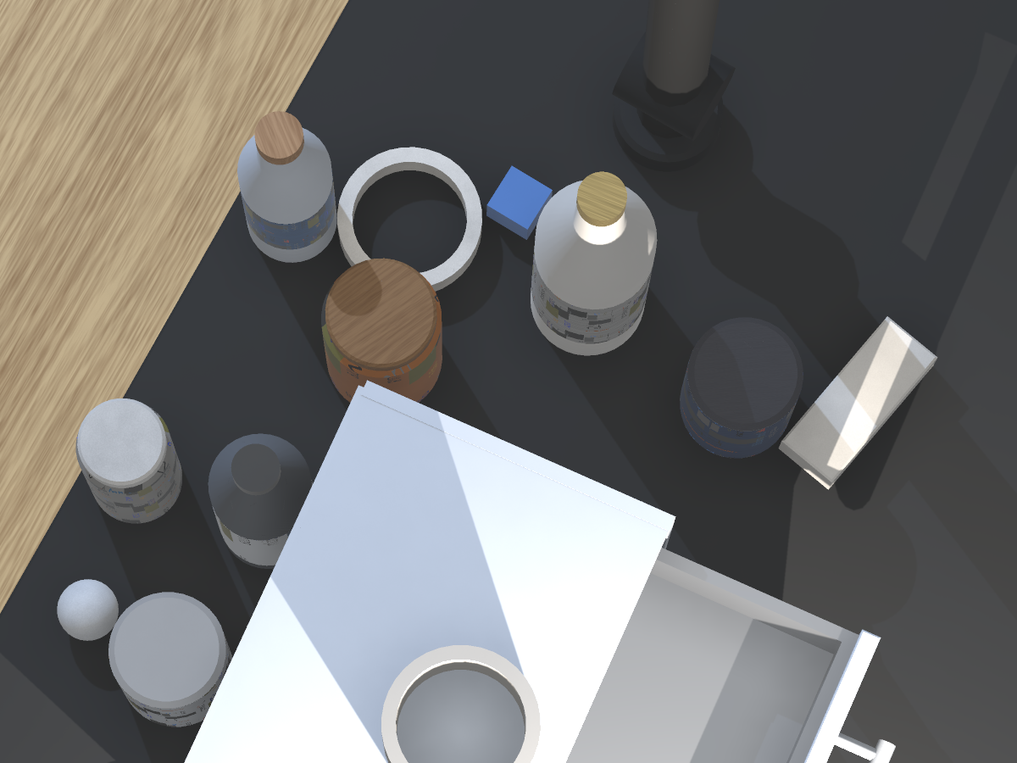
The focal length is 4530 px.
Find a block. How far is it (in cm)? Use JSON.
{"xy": [858, 403], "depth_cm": 296.5}
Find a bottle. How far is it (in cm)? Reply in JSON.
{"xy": [592, 264], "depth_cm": 278.9}
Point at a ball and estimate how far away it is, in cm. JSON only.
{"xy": [87, 609], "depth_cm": 292.4}
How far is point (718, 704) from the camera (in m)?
2.770
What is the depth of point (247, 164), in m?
2.860
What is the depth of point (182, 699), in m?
2.844
